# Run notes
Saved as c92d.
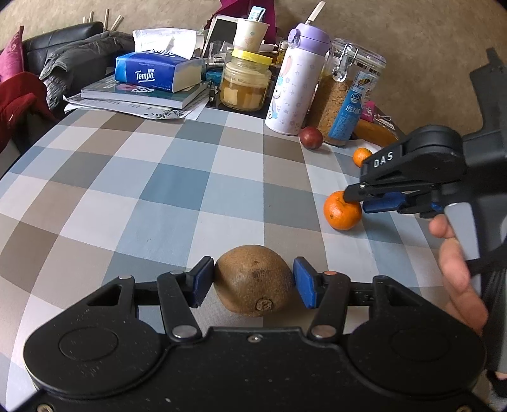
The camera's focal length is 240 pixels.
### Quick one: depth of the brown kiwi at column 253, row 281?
12.9 cm.

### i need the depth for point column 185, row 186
24.3 cm.

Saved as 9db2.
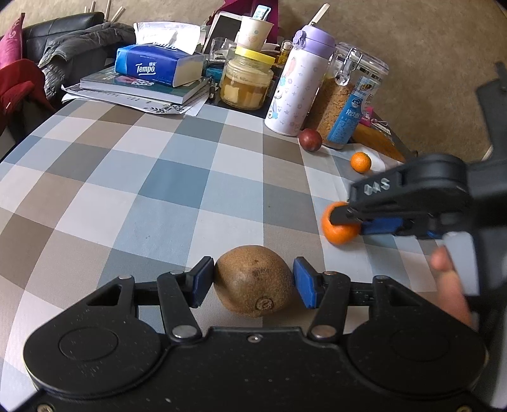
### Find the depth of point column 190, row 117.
34.1 cm.

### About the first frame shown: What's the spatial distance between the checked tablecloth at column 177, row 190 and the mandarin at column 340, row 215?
17.0 cm.

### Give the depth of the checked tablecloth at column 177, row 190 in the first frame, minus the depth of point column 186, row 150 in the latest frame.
-4.2 cm.

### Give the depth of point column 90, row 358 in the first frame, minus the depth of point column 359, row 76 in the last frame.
-26.8 cm.

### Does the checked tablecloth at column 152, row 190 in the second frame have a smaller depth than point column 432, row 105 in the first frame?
Yes.

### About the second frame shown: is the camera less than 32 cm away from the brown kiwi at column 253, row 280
Yes.

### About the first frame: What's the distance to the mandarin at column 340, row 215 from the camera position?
23.2 cm.

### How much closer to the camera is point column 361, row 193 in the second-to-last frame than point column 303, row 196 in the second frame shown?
9.0 cm.

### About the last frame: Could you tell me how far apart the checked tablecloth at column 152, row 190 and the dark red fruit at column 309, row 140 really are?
24.7 cm.

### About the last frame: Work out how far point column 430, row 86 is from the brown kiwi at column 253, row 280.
191.4 cm.

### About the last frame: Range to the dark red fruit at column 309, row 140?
35.4 cm.

